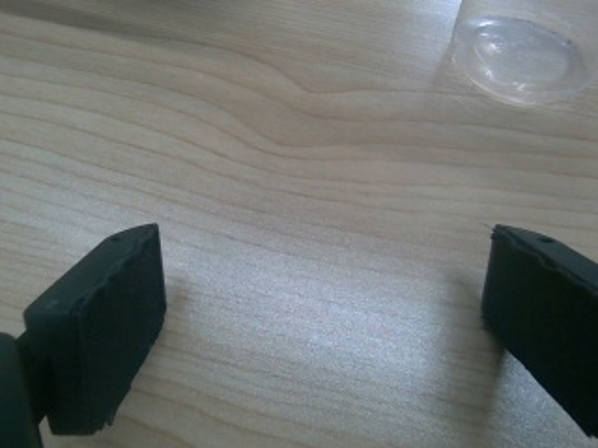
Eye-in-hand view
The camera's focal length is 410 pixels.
What is the distance between the camera and the spot at pixel (227, 327), in mm?
100 mm
Which is the more faraway one, the spot at pixel (421, 96) or the spot at pixel (541, 335)?
the spot at pixel (421, 96)
The spot at pixel (135, 105) closer than the spot at pixel (541, 258)? Reply YES or NO.
NO
Could you work out the distance between the spot at pixel (509, 139) and the spot at pixel (135, 105), in mm?
123 mm
